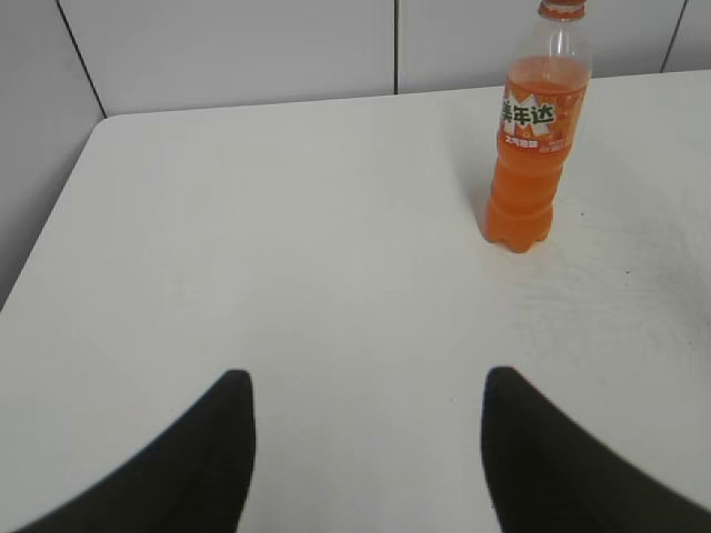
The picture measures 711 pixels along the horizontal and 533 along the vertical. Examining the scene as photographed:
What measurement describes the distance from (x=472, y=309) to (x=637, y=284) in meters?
0.142

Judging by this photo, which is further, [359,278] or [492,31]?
[492,31]

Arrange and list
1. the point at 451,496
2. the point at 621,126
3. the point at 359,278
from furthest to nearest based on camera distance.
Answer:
1. the point at 621,126
2. the point at 359,278
3. the point at 451,496

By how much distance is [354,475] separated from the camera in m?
0.357

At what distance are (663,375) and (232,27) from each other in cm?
58.5

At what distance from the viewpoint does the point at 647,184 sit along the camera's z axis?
1.839 ft

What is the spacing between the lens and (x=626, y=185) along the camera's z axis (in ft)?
1.840

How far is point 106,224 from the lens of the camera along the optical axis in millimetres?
558

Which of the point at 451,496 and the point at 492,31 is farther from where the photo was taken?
the point at 492,31

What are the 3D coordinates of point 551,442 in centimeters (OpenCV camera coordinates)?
(3.1, 3.0, 8.6)

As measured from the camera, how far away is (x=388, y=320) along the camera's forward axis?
1.472ft

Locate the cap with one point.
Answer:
[563, 8]

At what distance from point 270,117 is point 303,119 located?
0.045 meters

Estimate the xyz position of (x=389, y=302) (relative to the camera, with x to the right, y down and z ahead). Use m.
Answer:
(0.029, 0.046, 0.462)

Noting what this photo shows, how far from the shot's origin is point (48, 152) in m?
0.617

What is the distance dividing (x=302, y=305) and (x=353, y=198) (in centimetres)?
15.2

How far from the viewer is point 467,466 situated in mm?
357

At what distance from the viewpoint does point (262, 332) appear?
446 millimetres
